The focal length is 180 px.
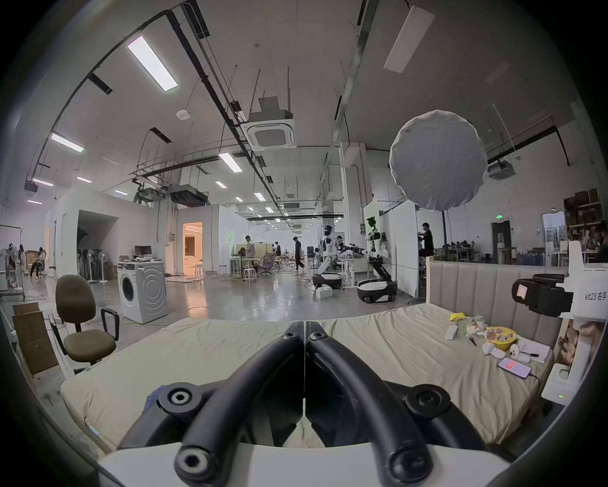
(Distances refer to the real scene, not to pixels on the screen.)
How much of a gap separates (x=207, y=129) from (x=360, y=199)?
602.7 centimetres

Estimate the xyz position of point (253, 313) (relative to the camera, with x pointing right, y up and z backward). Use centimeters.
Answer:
(-84.8, -114.4, -278.5)

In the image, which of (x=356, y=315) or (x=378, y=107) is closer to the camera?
(x=356, y=315)

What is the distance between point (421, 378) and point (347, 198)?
6367 millimetres

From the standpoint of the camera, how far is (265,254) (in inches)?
267.17

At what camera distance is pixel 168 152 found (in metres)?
5.42

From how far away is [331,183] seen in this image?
7.77 m

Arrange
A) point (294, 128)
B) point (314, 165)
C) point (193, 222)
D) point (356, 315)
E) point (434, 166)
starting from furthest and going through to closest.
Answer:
point (314, 165), point (193, 222), point (294, 128), point (356, 315), point (434, 166)

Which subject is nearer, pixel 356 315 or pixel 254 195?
pixel 356 315

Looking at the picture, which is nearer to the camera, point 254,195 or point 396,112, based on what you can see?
point 396,112

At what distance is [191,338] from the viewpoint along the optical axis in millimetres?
818

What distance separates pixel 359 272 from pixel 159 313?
5.33m

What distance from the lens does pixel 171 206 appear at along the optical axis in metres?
6.39

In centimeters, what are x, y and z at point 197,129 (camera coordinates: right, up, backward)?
(-367.9, 393.0, -467.0)

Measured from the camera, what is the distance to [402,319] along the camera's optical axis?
1028 millimetres

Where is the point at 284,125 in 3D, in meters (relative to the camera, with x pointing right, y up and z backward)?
(-0.369, 2.225, -2.909)

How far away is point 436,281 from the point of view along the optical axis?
1134 mm

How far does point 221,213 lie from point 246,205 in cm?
139.5

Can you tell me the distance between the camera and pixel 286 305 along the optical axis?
319.0 centimetres

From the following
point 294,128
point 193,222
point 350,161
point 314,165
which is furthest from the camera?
point 314,165

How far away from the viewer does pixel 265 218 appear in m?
7.67

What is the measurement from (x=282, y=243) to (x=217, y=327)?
6.79 meters

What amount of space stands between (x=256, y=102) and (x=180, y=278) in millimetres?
6451
